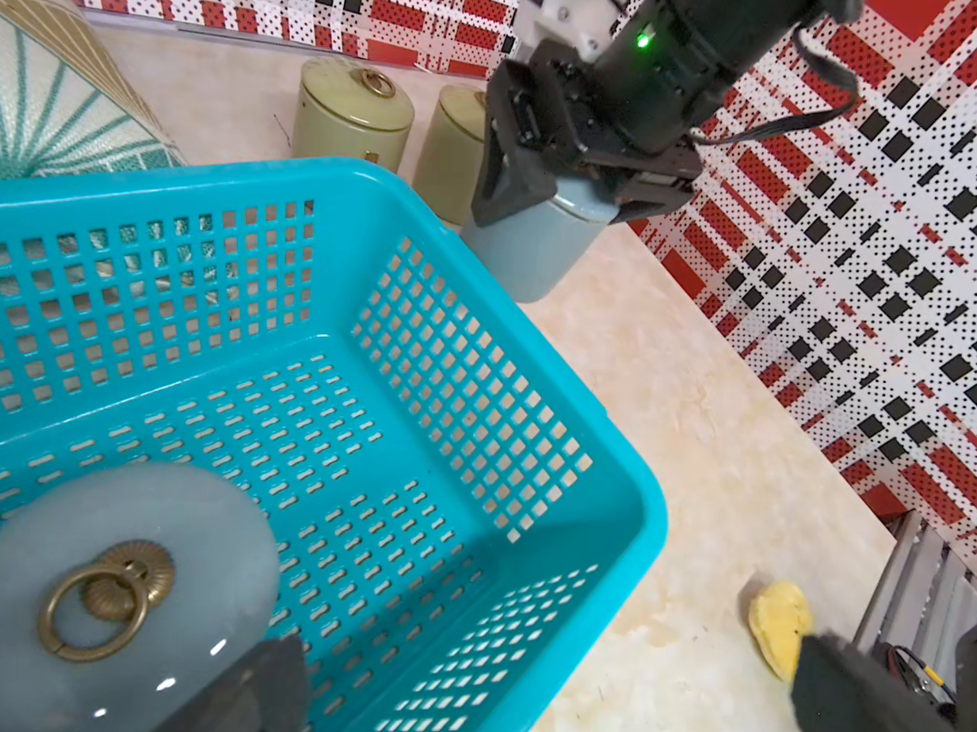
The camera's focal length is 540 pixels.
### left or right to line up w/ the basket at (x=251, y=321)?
left

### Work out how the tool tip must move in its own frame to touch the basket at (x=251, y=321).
left: 6.7 inches / down: 1.2 inches / forward: 8.7 inches

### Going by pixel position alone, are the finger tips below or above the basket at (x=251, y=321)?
below

